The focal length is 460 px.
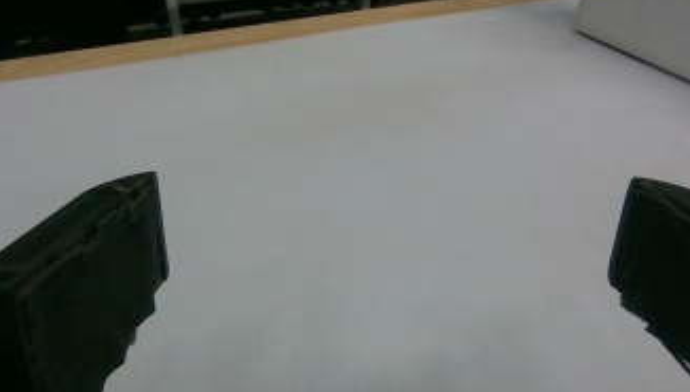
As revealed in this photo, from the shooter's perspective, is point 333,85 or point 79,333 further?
point 333,85

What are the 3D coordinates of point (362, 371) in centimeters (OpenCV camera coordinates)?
(0.7, 6.6, 17.6)

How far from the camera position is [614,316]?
199 millimetres

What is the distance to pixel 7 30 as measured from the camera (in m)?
1.668

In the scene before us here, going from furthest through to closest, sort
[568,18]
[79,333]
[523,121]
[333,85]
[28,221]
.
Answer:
1. [568,18]
2. [333,85]
3. [523,121]
4. [28,221]
5. [79,333]

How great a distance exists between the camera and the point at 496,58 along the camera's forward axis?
40.3 cm

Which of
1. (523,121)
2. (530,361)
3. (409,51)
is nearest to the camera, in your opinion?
(530,361)

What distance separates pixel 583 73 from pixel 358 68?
7.56 inches

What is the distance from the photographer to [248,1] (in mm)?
2021

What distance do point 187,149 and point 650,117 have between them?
12.81 inches

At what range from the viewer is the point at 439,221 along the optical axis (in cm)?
24.1

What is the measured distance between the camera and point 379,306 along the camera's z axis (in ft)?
0.652

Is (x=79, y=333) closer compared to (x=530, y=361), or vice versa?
(x=79, y=333)

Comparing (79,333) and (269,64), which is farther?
(269,64)

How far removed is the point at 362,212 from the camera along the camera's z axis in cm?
24.3

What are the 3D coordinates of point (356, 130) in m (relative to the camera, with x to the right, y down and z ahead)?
(0.008, -0.044, 0.304)

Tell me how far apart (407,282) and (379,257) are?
19 mm

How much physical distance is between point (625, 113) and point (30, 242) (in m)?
0.376

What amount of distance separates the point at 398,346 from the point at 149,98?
9.88 inches

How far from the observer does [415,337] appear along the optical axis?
0.188 metres

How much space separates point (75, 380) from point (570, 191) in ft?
0.854

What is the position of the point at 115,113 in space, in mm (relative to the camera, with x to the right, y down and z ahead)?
(-156, -56, 309)

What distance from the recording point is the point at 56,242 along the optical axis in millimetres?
65
